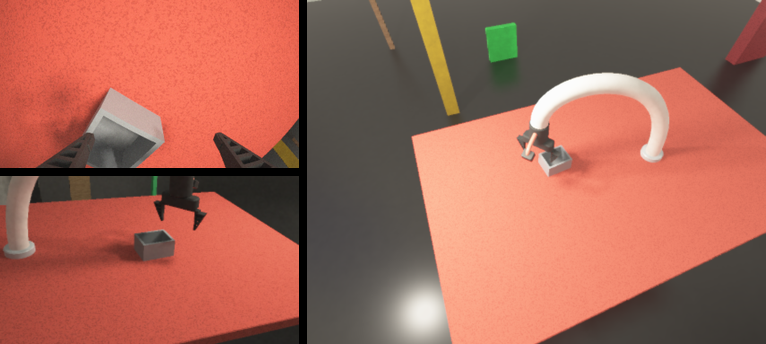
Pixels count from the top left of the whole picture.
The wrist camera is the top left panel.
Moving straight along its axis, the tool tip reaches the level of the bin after 8.5cm.
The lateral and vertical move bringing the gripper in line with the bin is 4.9cm to the left and 8.8cm down.
